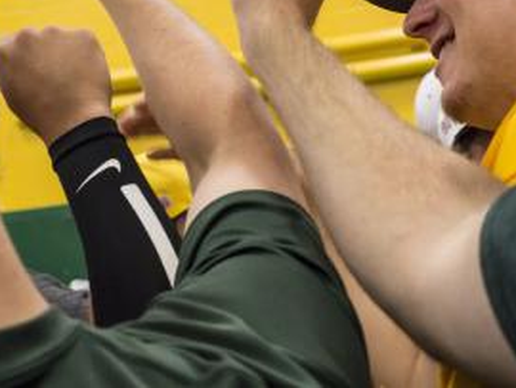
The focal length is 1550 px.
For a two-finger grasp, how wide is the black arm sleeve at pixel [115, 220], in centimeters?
about 8.2 cm
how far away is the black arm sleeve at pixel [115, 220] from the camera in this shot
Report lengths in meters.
about 1.477 m
